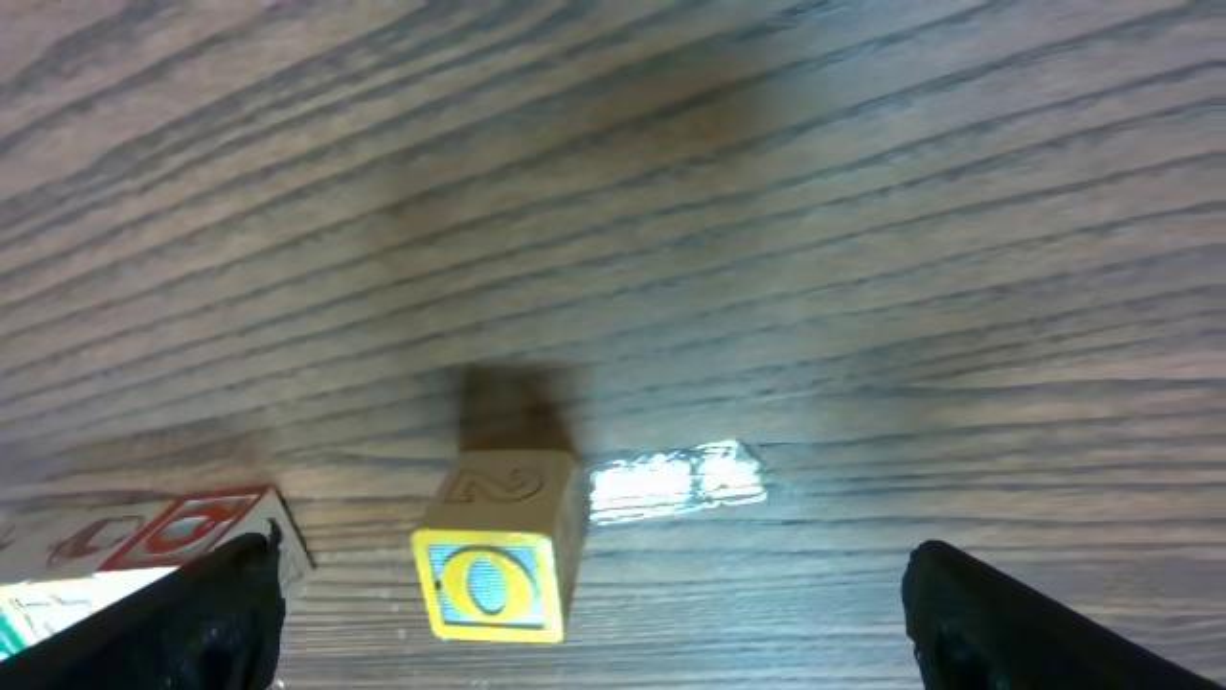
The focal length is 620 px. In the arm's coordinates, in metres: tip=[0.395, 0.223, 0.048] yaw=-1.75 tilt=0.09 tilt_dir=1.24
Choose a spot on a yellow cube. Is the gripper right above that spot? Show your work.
Yellow cube: pixel (500, 533)
Going straight down, the gripper lands at: (628, 401)
Gap right in the picture ≈ -0.023 m
Gap up in the picture ≈ -0.016 m
Picture right, in the arm's axes = (cos(yaw), sin(yaw)) = (cos(-1.75), sin(-1.75)) = (-0.178, -0.984)
Picture up, in the arm's axes = (-sin(yaw), cos(yaw)) = (0.984, -0.178)
Move = gap right × picture right + gap up × picture up = -0.023 × (-0.178, -0.984) + (-0.016) × (0.984, -0.178) = (-0.012, 0.025) m
Goal = tip + move = (0.395, 0.223) + (-0.012, 0.025) = (0.383, 0.248) m
Length of the move = √((-0.012)² + 0.025²) = 0.028 m
Lined up (within 0.02 m)? 0.028 ≥ 0.02, so no
